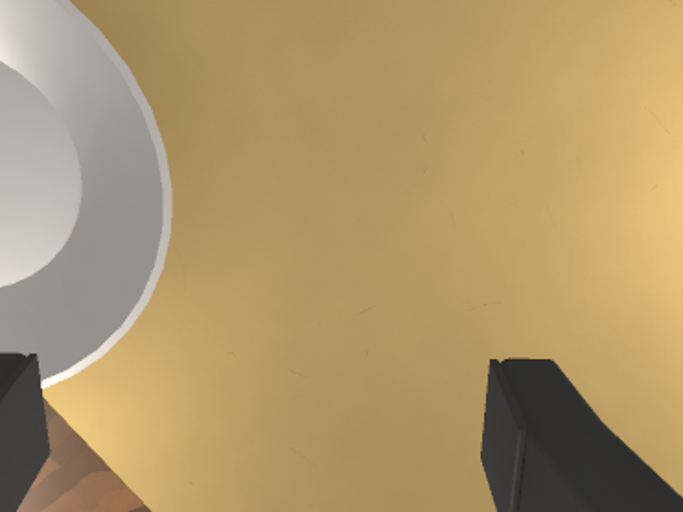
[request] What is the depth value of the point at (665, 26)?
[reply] Depth: 25.8 cm.
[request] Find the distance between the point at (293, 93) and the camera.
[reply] Close to 26.0 cm.
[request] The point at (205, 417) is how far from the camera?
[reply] About 30.8 cm from the camera.
